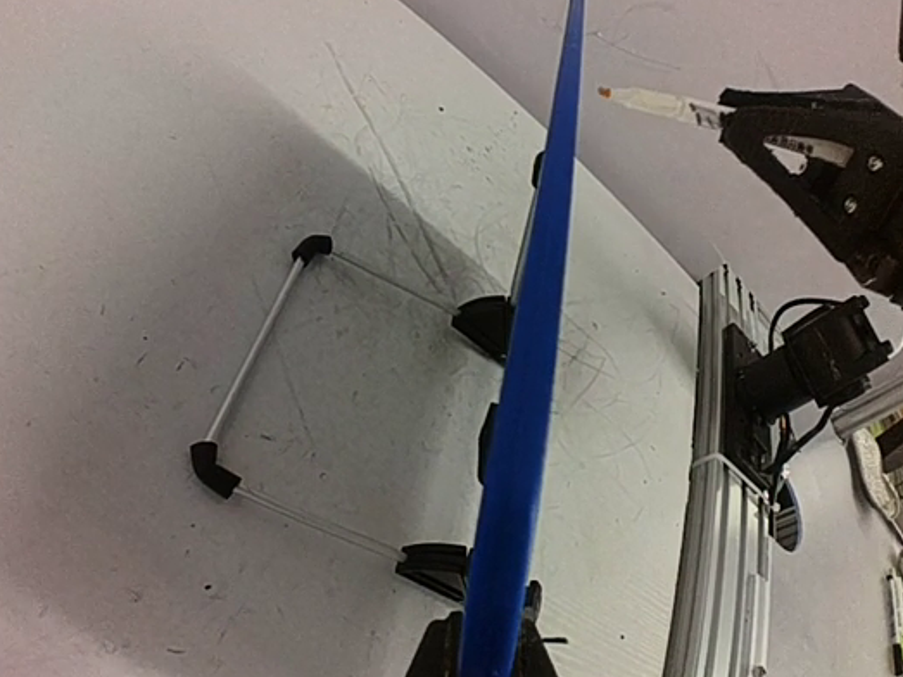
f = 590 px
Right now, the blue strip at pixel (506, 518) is 4.6 cm from the gripper tips.
